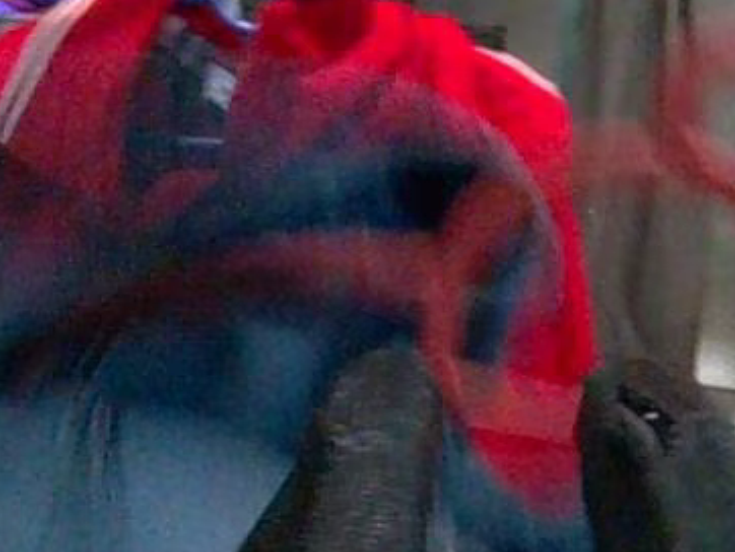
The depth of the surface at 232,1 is 47.2 centimetres.
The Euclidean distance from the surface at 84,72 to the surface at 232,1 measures 8.8 centimetres.
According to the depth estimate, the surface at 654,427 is 7.5 centimetres from the camera.
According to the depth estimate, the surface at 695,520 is 6.3 centimetres from the camera.
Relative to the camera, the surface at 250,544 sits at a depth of 6.8 centimetres.
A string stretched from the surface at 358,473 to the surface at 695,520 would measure 2.8 centimetres.
